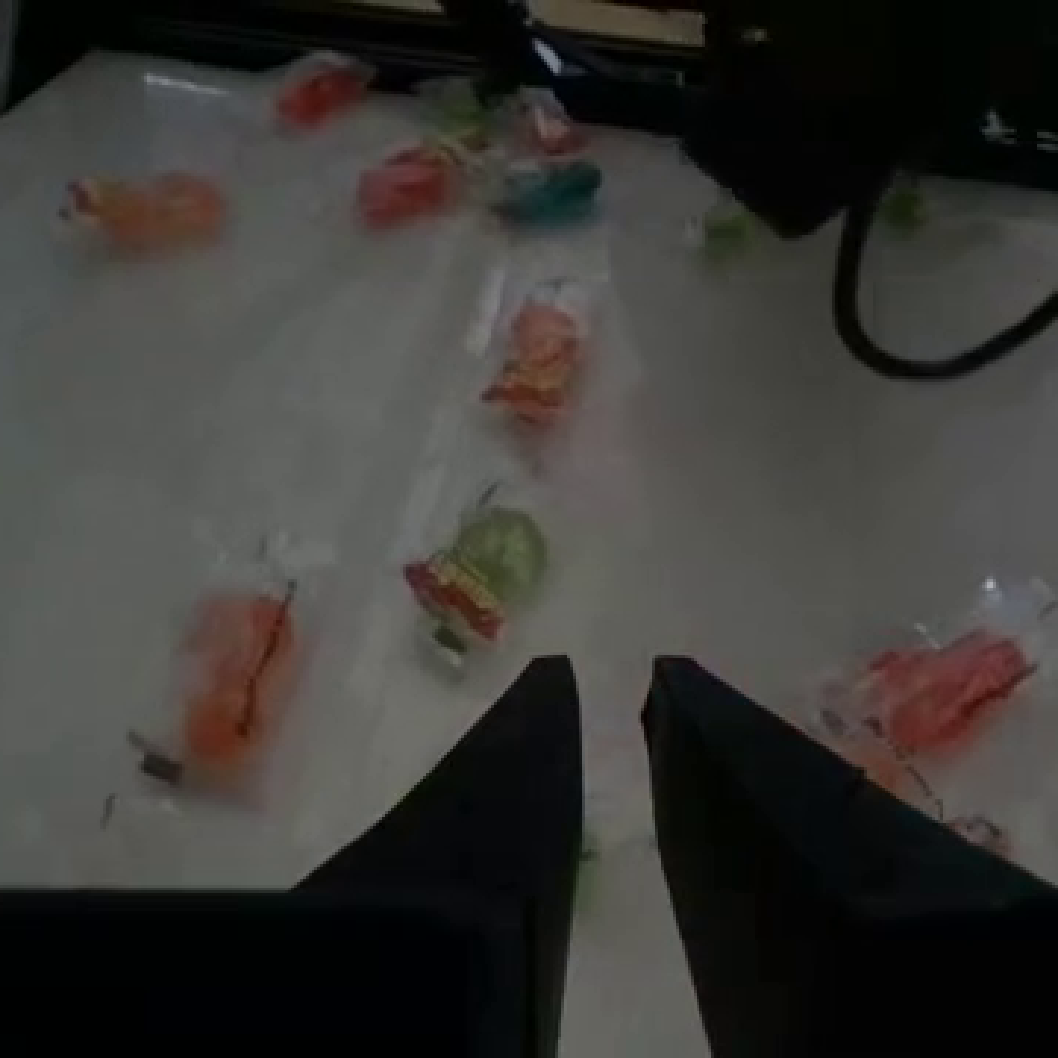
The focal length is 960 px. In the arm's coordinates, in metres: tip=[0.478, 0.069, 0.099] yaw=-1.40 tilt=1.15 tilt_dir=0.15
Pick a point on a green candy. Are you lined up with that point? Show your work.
Green candy: pixel (495, 553)
Where the gripper would land if it went straight down: (561, 1011)
Gap right in the picture ≈ -0.016 m
Gap up in the picture ≈ 0.107 m
Picture right, in the arm's axes = (cos(yaw), sin(yaw)) = (cos(-1.40), sin(-1.40)) = (0.170, -0.985)
Picture up, in the arm's axes = (-sin(yaw), cos(yaw)) = (0.985, 0.170)
Move = gap right × picture right + gap up × picture up = -0.016 × (0.170, -0.985) + 0.107 × (0.985, 0.170) = (0.103, 0.034) m
Goal = tip + move = (0.478, 0.069) + (0.103, 0.034) = (0.581, 0.103) m
Distance to move = √(0.103² + 0.034²) = 0.108 m
Lined up (within 0.02 m)? 0.108 ≥ 0.02, so no
